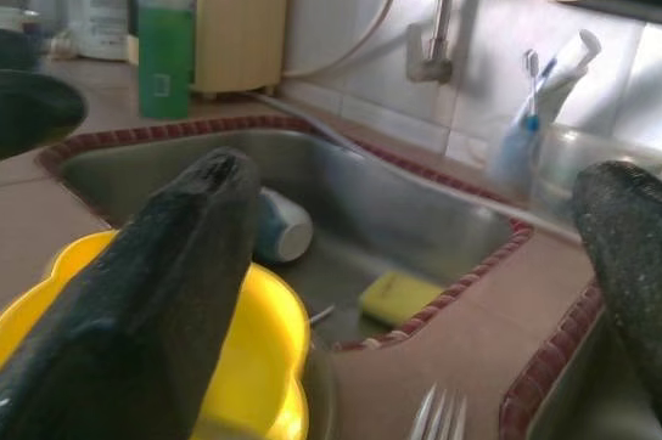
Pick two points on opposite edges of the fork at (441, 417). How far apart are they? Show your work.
Actual size ≈ 2.5 cm
Edges: (416, 415), (465, 420)
Size in pixels = √((465 − 416)² + (420 − 415)²) = 49 px
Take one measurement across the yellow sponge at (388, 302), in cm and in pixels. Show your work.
Actual size ≈ 7.3 cm
Edges: (370, 317), (418, 279)
Size in pixels = √((418 − 370)² + (317 − 279)²) = 61 px
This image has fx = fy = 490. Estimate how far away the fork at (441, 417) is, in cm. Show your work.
Distance = focal length × actual size ÷ size in pixels = 490 × 2.5 ÷ 49 = 25.0 cm
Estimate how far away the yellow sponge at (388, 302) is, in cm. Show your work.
Distance = focal length × actual size ÷ size in pixels = 490 × 7.3 ÷ 61 = 58.6 cm
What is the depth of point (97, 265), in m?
0.06
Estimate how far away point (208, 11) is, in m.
0.64
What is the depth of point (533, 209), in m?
0.48
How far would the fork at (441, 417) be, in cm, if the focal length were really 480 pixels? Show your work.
Distance = focal length × actual size ÷ size in pixels = 480 × 2.5 ÷ 49 = 24.5 cm
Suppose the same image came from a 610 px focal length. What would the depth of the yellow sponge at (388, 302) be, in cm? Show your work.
Distance = focal length × actual size ÷ size in pixels = 610 × 7.3 ÷ 61 = 73.0 cm
